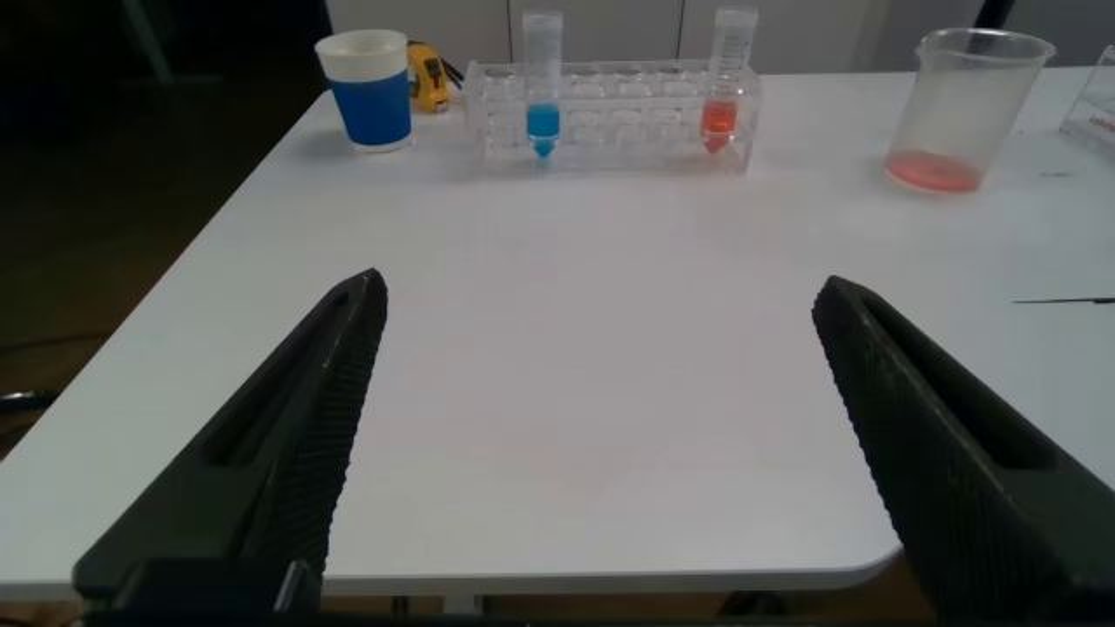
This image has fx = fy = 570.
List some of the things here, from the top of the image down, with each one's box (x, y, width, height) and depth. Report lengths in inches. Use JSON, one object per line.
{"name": "tube with red liquid", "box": [700, 7, 58, 146], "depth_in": 16.4}
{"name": "tube with blue liquid", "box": [523, 10, 40, 148], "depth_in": 17.0}
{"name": "clear plastic cup", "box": [885, 28, 171, 165], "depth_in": 15.5}
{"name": "blue and white paper cup", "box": [315, 30, 96, 122], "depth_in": 18.6}
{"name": "yellow tape measure", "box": [408, 42, 52, 71], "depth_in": 22.9}
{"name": "clear test tube rack", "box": [463, 59, 298, 115], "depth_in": 18.0}

